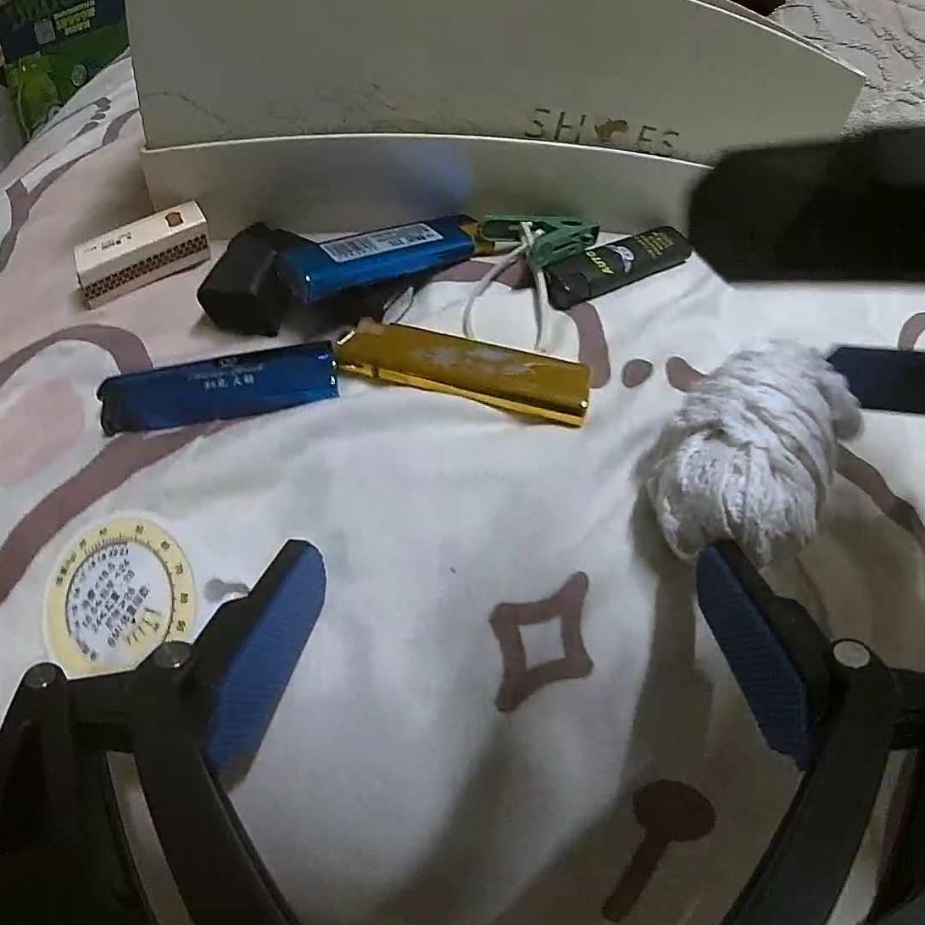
Q: If the green clip were shoved straight toward the blue lighter seen at <240, 385>, which way would it slide in the camera's view, left or right?
A: left
Q: Consider two statements: the blue lighter seen at <240, 385> is to the right of the green clip, and the blue lighter seen at <240, 385> is to the left of the green clip. Which statement holds, the first claim or the second claim?
A: the second claim
Q: Which side should I shove the small cream box seen at <164, 243> from, left or right, so it slides out of the frame across the more distant side edge?
A: left
